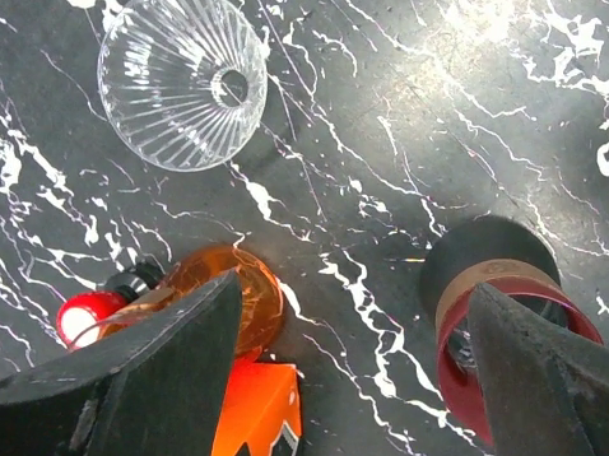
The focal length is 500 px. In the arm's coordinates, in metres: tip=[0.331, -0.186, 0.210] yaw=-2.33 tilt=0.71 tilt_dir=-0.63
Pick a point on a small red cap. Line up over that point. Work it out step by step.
Small red cap: at (84, 310)
Going straight down, the gripper lands at: (387, 204)
Error right in the image ≈ -0.179 m
Error up in the image ≈ -0.058 m
Image right, in the arm's axes = (cos(yaw), sin(yaw)) = (cos(-2.33), sin(-2.33)) = (-0.688, -0.725)
Image up, in the arm's axes = (-sin(yaw), cos(yaw)) = (0.725, -0.688)
Move = error right · image right + error up · image up = -0.179 · (-0.688, -0.725) + (-0.058) · (0.725, -0.688) = (0.081, 0.170) m
Target = tip + move = (0.331, -0.186) + (0.081, 0.170) = (0.412, -0.016) m
Distance to move = √(0.081² + 0.170²) = 0.188 m
Lined up before moving (within 0.02 m)? 0.188 ≥ 0.02, so no
